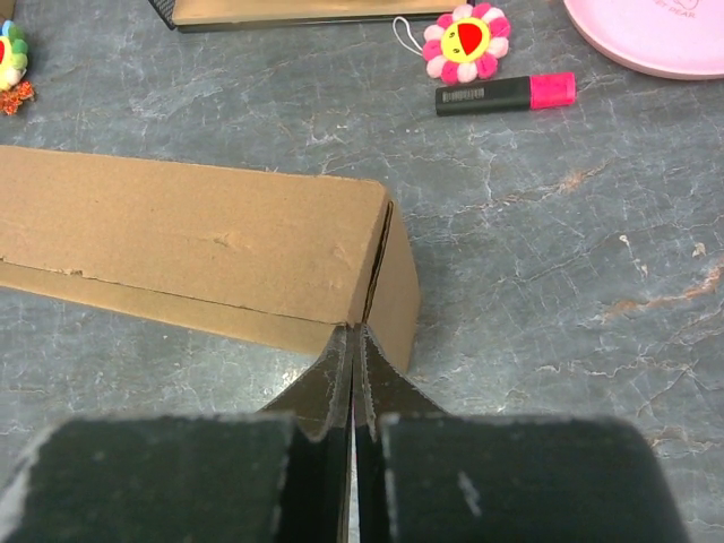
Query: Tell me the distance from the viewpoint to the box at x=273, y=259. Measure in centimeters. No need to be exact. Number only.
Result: 16
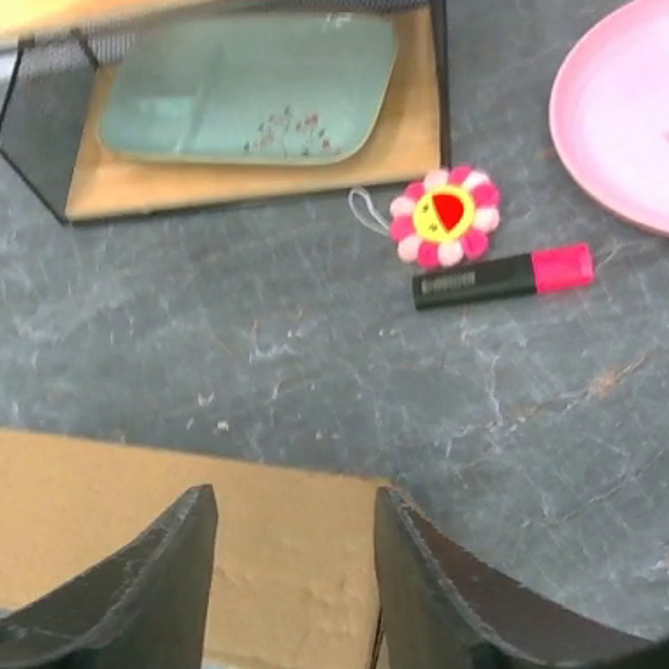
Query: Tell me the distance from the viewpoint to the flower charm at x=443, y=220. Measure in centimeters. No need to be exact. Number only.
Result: 43
